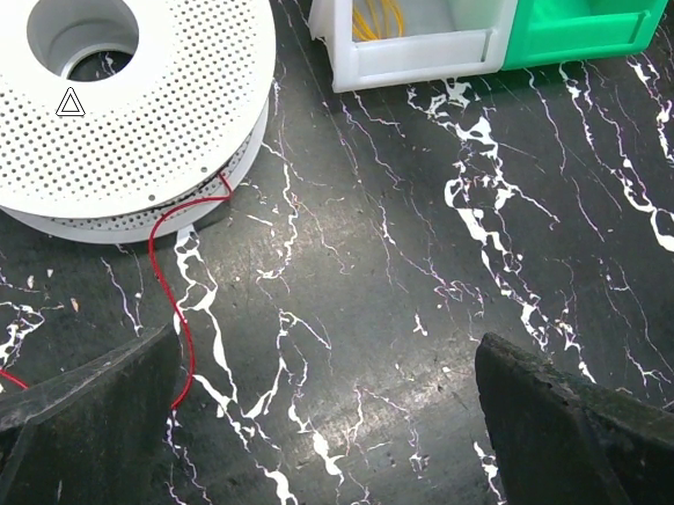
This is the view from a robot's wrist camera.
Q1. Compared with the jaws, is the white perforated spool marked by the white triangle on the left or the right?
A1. Left.

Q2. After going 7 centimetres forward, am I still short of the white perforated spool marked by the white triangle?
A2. Yes.

